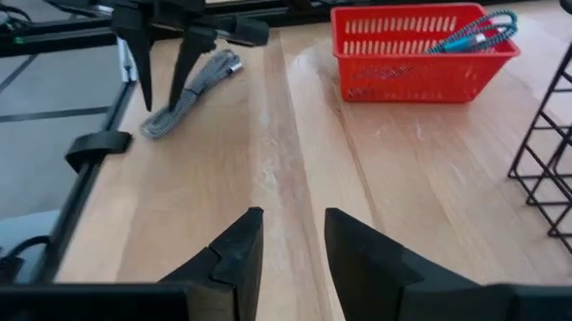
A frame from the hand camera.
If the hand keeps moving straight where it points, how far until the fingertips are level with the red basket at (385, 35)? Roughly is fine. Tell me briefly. Approximately 292 mm.
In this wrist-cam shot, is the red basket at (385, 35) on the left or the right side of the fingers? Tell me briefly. For the red basket at (385, 35), it's right.
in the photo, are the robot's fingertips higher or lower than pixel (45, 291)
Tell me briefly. In the photo, the robot's fingertips appear higher than pixel (45, 291).
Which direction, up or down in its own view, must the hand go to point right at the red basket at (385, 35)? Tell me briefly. Nudge it up.
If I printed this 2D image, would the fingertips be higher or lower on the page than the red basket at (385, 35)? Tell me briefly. The fingertips are lower in the 2D image.
